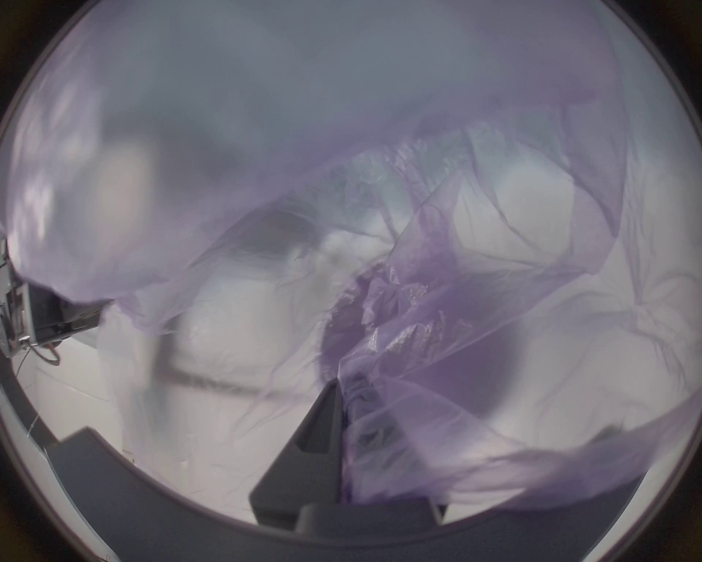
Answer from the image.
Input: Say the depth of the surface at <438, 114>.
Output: 27.7 cm.
